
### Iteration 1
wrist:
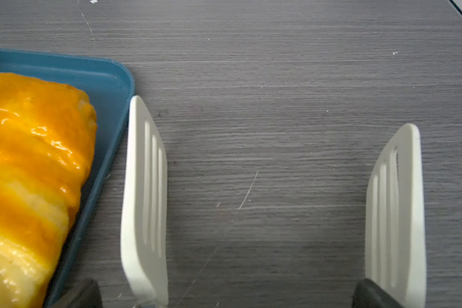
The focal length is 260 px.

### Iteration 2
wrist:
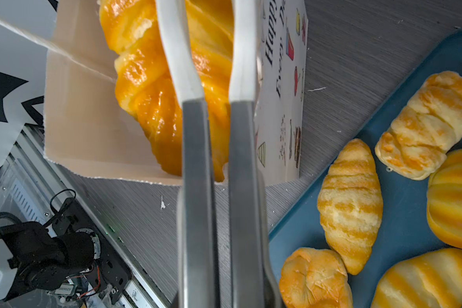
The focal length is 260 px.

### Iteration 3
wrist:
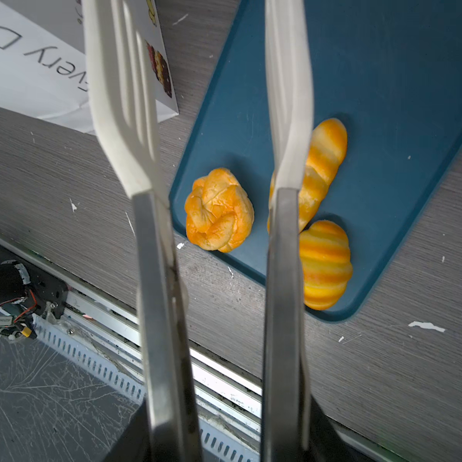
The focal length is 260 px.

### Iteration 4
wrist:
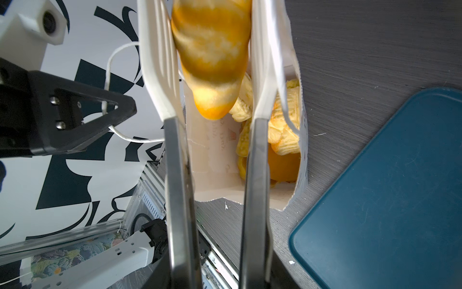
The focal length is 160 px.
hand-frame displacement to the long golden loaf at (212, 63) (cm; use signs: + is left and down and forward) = [+0, -9, +6]
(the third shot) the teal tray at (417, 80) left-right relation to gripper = right
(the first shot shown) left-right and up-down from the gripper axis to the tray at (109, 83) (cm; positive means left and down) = [+9, -3]
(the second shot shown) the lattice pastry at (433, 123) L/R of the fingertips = right
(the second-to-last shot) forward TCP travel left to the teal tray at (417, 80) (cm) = 23
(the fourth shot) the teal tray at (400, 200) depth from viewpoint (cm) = 27
